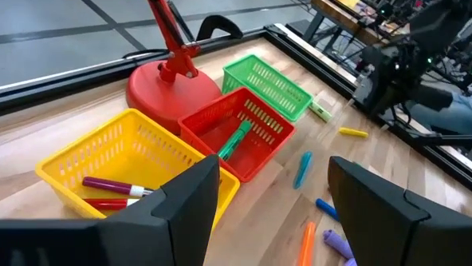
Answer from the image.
To tow the yellow bin @ <130, 152> further from the centre of the photo, which side of it should the rope be tied to, right or left? left
Suppose I mirror this picture across its horizontal axis. Would the yellow bin @ <130, 152> then appear on the left or right? left
Sweeping the green marker @ <238, 135> away from the purple marker @ <134, 190> means moving it which way in the image, right or left? right
With a gradient filter shading the upper part of the frame, which of the purple marker @ <134, 190> or the green marker @ <238, 135> receives heavier shading? the green marker
If the purple marker @ <134, 190> is struck on the side facing away from the green marker @ <238, 135>, which way does it get knocked from the camera's view, right or left? right
